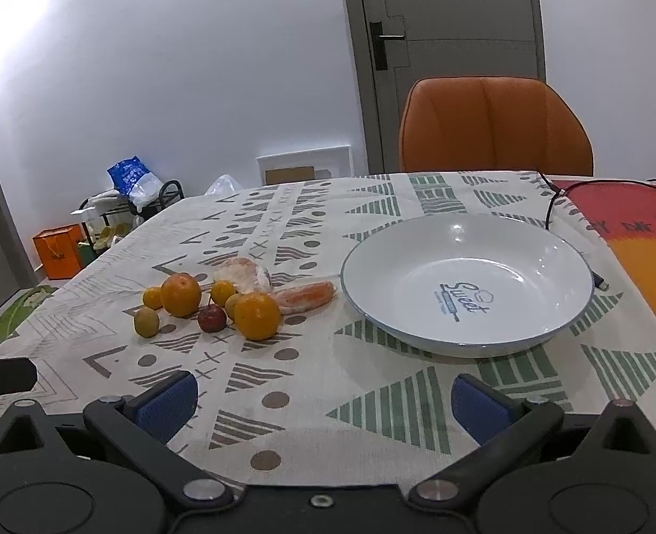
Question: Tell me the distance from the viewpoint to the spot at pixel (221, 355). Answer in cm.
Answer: 30.7 centimeters

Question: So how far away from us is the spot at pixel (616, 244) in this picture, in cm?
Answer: 37.8 centimeters

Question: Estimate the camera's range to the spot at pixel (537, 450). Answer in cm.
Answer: 6.9 centimeters

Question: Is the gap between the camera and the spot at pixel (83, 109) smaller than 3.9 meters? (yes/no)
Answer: yes

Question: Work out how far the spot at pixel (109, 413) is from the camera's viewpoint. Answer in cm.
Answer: 7.6 centimeters

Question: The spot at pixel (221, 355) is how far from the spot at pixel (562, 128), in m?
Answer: 0.877 meters

